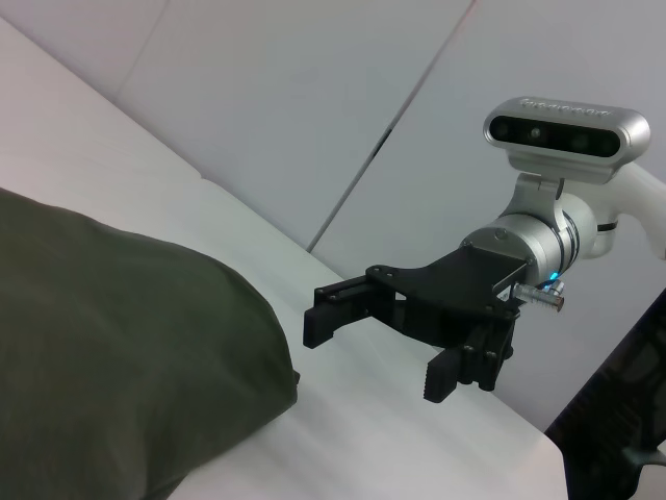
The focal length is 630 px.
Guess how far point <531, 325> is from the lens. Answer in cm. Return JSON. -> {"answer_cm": 82.6}
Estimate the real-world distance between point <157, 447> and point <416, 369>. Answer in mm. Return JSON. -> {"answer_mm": 439}
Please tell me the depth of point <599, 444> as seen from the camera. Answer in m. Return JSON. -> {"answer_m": 2.278}
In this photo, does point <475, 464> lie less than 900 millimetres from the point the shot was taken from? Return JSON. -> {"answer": true}
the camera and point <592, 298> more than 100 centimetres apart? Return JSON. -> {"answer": false}
